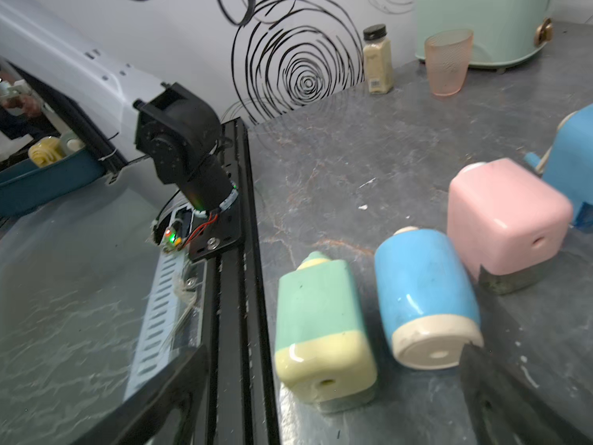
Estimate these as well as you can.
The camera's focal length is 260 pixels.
Getting the fingertips onto the pink sharpener requires moving 113 millimeters right, 7 millimeters up and 91 millimeters forward.
